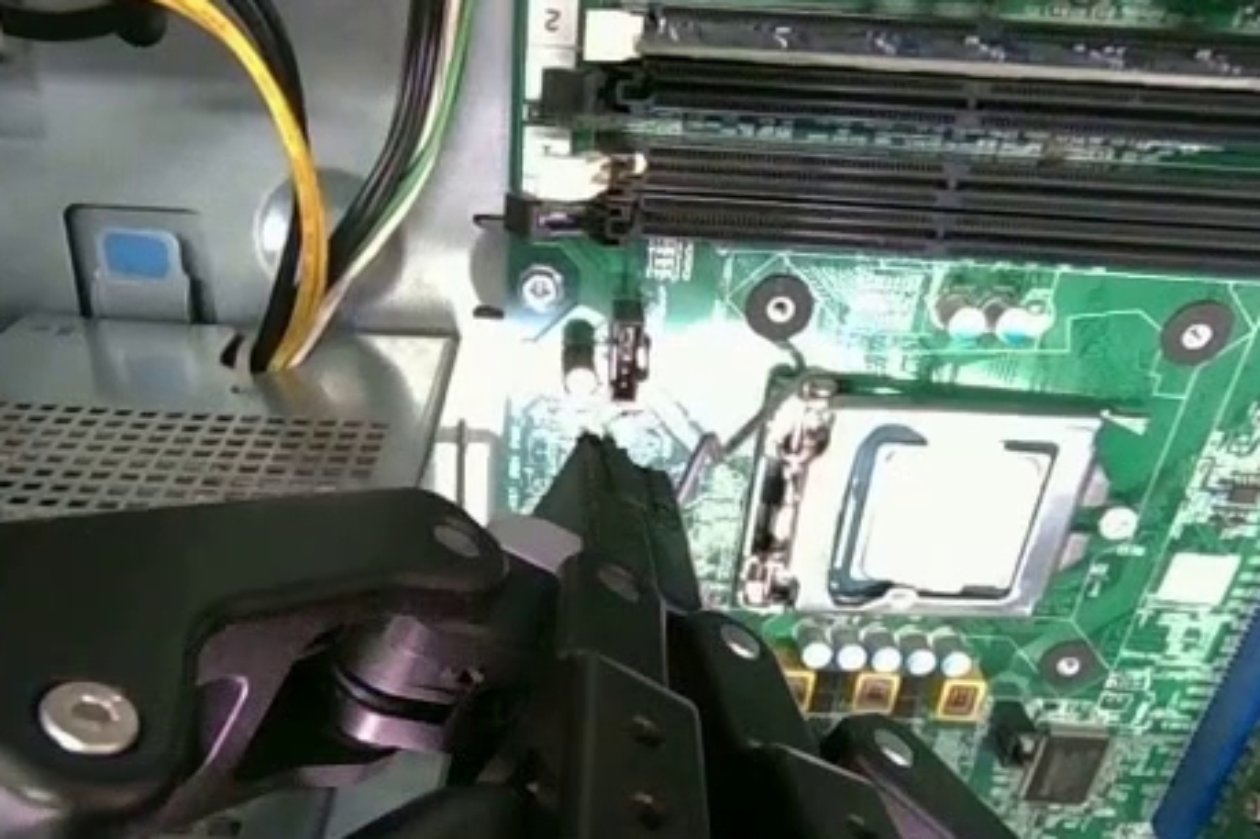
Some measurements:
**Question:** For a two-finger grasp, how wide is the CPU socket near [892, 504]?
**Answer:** 2.4 in.

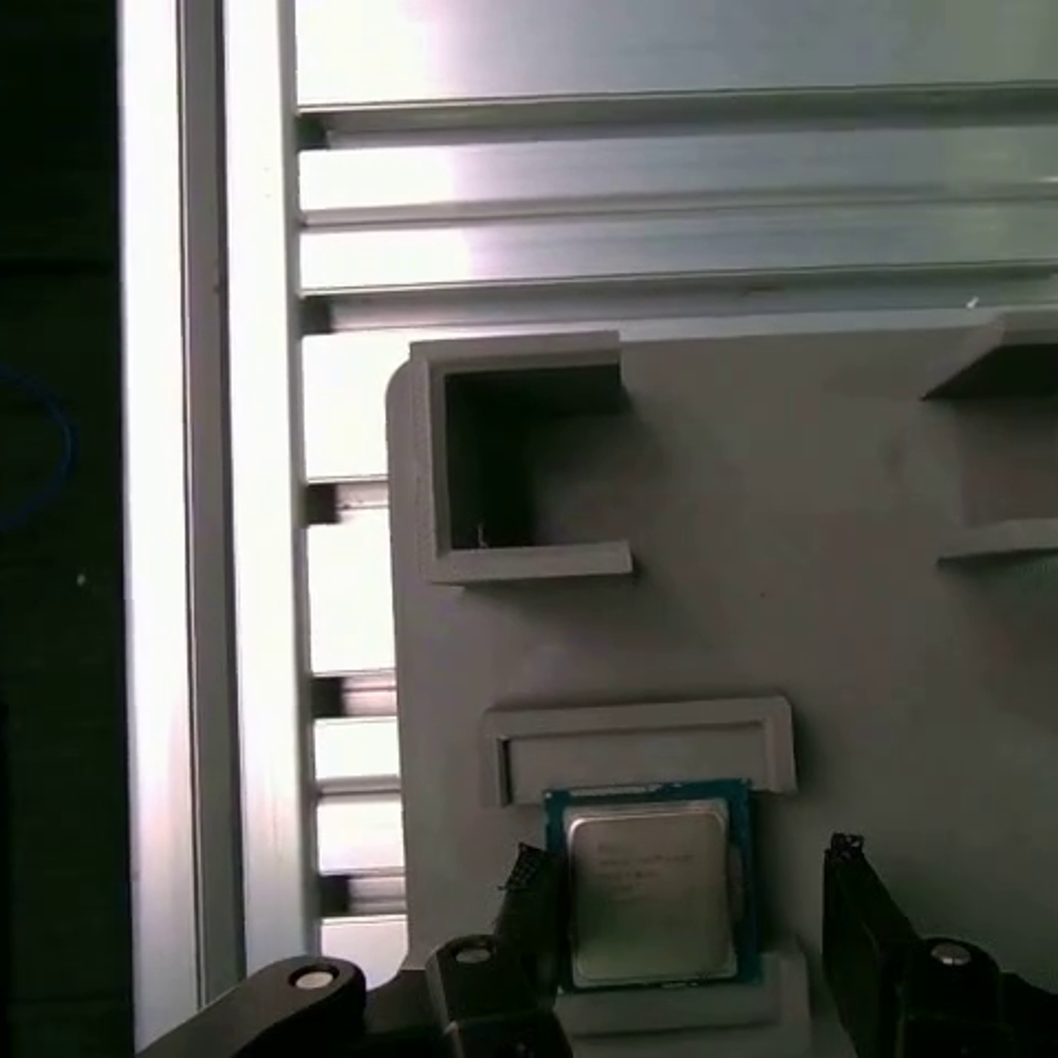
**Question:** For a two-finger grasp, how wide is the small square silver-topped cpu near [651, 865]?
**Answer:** 1.1 in.

